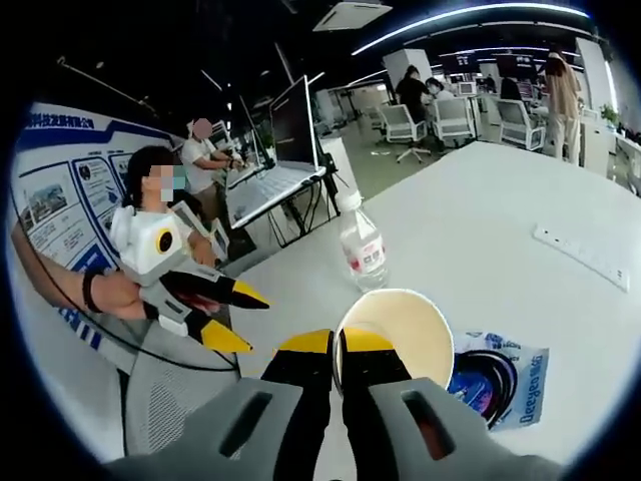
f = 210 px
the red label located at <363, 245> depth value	0.268 m
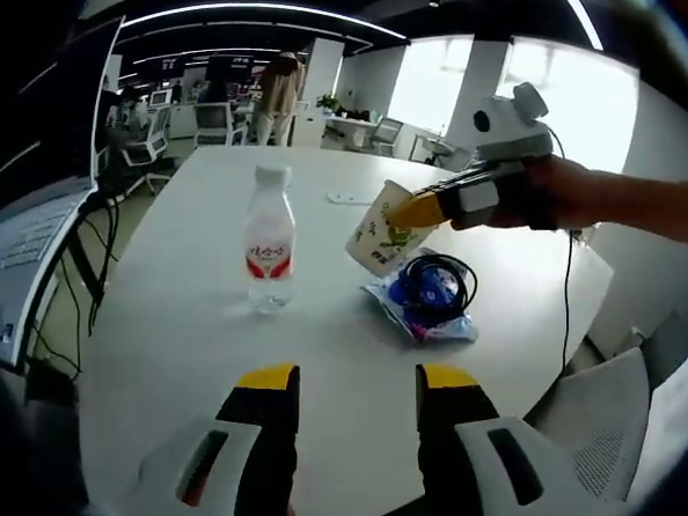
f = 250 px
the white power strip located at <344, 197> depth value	0.622 m
